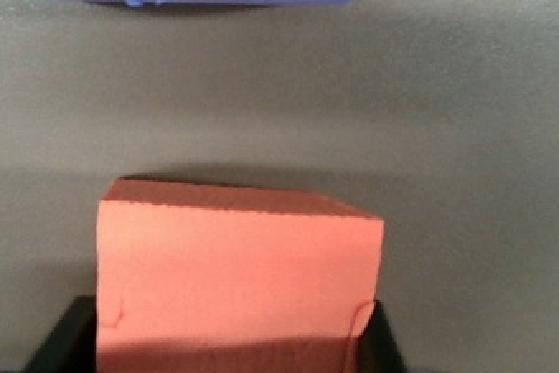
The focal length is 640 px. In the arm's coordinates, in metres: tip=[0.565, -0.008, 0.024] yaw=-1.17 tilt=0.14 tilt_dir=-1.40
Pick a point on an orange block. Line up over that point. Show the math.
Orange block: pixel (238, 292)
Going straight down, the gripper lands at: (227, 352)
Offset right in the image ≈ 0.001 m
Offset up in the image ≈ 0.027 m
Image right, in the arm's axes = (cos(yaw), sin(yaw)) = (cos(-1.17), sin(-1.17)) = (0.390, -0.921)
Image up, in the arm's axes = (-sin(yaw), cos(yaw)) = (0.921, 0.390)
Move = offset right · image right + offset up · image up = 0.001 · (0.390, -0.921) + 0.027 · (0.921, 0.390) = (0.025, 0.010) m
Goal = tip + move = (0.565, -0.008) + (0.025, 0.010) = (0.590, 0.002) m
Distance to move = √(0.025² + 0.010²) = 0.027 m
Lined up already (within 0.02 m)? 0.027 ≥ 0.02, so no
